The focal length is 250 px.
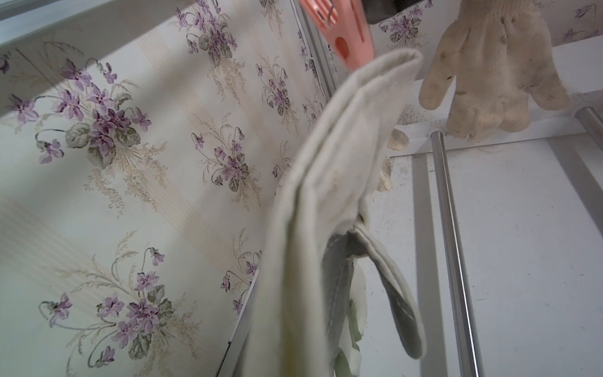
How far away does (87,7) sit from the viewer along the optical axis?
0.630ft

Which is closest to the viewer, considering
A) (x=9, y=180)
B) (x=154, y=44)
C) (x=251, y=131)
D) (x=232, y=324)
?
(x=9, y=180)

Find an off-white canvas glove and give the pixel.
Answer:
(330, 167)

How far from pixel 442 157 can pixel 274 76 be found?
35.6cm

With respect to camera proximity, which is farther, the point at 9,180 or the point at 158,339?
the point at 158,339

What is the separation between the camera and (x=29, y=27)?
159 mm

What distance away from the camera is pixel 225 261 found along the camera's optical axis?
0.386 meters

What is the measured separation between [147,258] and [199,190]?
10.8 centimetres

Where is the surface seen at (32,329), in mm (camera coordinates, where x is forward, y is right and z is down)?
(199, -226, 111)

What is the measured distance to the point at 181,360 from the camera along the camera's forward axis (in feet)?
1.019

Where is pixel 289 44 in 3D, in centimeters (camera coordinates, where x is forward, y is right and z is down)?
(59.2, -3.0, -32.5)

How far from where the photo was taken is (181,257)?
1.067 feet

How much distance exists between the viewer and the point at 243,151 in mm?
449

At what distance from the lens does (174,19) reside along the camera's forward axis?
0.327 meters

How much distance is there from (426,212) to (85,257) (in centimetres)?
40.9

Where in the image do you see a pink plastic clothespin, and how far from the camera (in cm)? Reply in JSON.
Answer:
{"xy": [343, 17], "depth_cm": 12.3}

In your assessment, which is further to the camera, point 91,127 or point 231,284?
point 231,284

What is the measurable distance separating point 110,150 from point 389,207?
1.227ft

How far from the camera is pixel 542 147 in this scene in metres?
0.377
